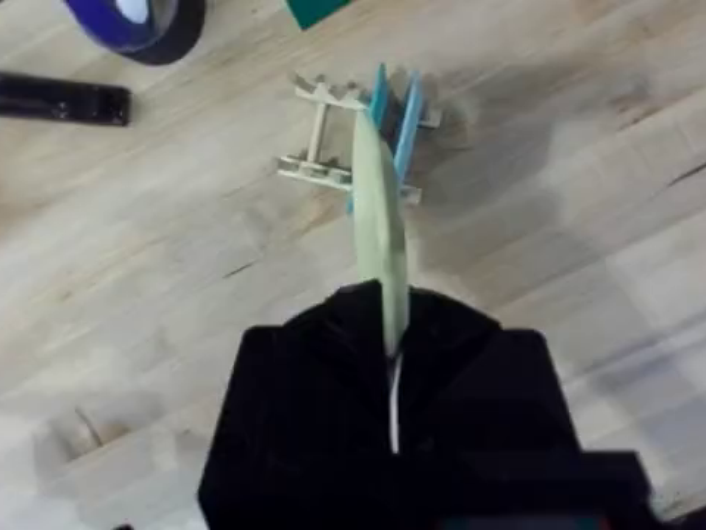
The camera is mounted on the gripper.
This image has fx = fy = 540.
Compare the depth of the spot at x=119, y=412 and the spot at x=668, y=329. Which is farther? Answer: From the camera's viewpoint, the farther of the spot at x=119, y=412 and the spot at x=668, y=329 is the spot at x=119, y=412.
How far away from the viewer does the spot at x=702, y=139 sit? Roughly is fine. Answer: Relative to the camera, the spot at x=702, y=139 sits at a depth of 424 mm.
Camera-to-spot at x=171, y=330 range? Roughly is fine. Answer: The camera sees the spot at x=171, y=330 at a depth of 523 mm.
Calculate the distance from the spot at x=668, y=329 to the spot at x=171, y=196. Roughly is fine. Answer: Between the spot at x=668, y=329 and the spot at x=171, y=196, the distance is 457 mm.
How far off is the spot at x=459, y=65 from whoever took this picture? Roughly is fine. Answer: The spot at x=459, y=65 sits 448 mm from the camera.
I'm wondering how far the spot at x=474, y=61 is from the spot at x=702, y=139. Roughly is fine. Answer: The vector from the spot at x=702, y=139 to the spot at x=474, y=61 has a length of 199 mm.
